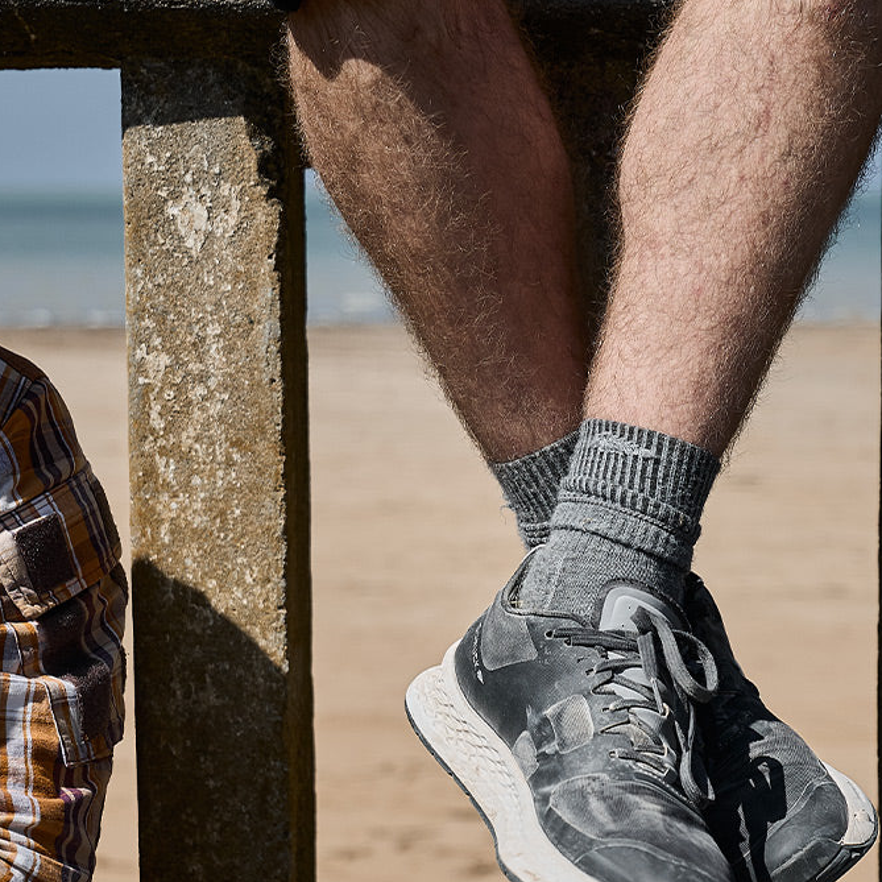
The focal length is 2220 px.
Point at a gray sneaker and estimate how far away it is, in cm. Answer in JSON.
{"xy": [591, 766], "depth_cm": 130.0}
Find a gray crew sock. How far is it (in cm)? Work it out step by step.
Location: (620, 520)
Endpoints: (547, 613), (682, 441)
Size in the image = √((682 - 547)² + (613 - 441)²) = 219 px
Real size ≈ 13.4 cm
Distance from the camera = focal length × real size / size in the image = 2220 × 13.4 / 219 = 135.8 cm
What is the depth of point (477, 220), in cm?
144.7
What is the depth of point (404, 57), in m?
1.417
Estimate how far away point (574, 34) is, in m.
1.627
